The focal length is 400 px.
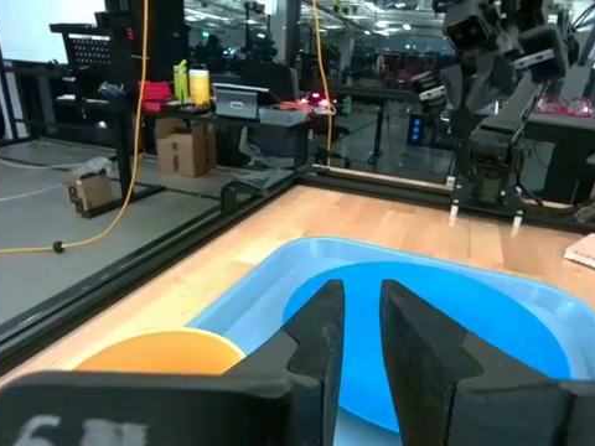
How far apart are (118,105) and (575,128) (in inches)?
78.89

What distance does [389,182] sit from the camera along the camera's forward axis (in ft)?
2.73

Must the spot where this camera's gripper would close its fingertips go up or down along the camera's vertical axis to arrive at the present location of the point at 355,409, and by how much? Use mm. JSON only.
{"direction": "down", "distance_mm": 111}

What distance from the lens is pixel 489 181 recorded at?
2.252 feet

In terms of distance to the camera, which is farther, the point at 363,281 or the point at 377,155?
the point at 377,155

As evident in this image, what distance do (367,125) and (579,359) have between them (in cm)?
329.8

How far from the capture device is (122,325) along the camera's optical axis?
37.9 centimetres

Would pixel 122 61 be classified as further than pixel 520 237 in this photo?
Yes

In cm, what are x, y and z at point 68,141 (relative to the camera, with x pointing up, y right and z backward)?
(78.6, -220.8, -401.8)

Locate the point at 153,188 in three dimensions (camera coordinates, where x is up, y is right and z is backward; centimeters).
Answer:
(24.9, -105.4, -301.6)

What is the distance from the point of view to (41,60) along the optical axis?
3102 mm

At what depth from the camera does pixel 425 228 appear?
646 millimetres

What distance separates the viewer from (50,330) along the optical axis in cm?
35.0

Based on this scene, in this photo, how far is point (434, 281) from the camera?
446mm

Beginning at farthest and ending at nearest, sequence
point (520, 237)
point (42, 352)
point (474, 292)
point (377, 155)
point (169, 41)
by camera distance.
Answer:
point (377, 155) → point (169, 41) → point (520, 237) → point (474, 292) → point (42, 352)

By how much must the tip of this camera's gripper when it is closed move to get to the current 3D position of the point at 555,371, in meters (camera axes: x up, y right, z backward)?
(-0.107, 0.204, -0.217)

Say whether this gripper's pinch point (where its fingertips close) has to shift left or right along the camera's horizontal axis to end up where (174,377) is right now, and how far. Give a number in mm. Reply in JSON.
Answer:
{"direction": "left", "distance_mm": 28}

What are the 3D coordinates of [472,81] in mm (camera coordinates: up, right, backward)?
(176, 217, -483)

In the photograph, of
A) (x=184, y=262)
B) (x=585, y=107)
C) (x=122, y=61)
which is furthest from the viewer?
(x=122, y=61)

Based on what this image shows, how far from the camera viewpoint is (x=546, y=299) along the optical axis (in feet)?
1.41

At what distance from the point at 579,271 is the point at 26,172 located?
377.3 centimetres

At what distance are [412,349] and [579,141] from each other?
116.4 centimetres

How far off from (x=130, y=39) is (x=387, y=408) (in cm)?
222.0

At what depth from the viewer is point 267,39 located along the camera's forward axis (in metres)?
3.65

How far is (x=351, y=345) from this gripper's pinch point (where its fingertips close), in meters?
0.27

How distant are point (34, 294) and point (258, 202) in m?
1.60

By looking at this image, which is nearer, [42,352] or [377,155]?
[42,352]
